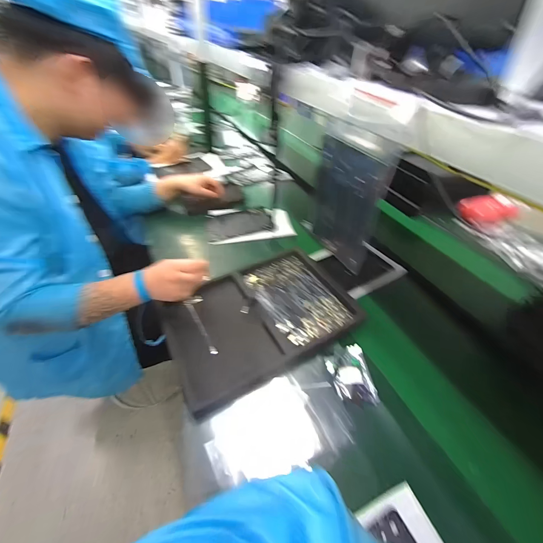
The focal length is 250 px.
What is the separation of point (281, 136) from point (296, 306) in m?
0.99

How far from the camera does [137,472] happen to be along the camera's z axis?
97.8cm

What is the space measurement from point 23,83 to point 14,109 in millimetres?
59

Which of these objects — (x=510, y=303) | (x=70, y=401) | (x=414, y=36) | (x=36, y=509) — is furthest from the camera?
(x=70, y=401)

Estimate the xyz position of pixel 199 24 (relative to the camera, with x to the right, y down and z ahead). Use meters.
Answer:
(-0.261, -0.898, 0.927)

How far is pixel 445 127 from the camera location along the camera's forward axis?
31.4 centimetres

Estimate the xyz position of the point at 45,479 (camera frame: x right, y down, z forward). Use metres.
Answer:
(-0.800, 0.736, 0.901)

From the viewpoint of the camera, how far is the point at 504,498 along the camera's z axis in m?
0.40

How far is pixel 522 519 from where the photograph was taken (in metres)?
0.38

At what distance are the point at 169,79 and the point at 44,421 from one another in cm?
175.0

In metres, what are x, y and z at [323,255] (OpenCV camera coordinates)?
(0.155, -0.047, 0.758)

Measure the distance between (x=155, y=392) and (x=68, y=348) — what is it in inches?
21.49

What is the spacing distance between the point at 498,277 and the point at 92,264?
111.1cm

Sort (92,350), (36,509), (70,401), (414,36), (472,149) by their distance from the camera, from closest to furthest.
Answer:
(472,149), (414,36), (92,350), (36,509), (70,401)

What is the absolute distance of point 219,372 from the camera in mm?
519

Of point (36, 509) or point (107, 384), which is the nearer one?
point (107, 384)

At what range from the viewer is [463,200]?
0.99 metres

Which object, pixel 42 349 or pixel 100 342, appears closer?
pixel 42 349

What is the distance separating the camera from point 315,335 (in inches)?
23.07

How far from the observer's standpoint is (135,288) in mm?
529

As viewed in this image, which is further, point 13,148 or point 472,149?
point 13,148

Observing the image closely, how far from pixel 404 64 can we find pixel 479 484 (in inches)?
26.72

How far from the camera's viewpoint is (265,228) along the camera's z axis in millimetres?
866
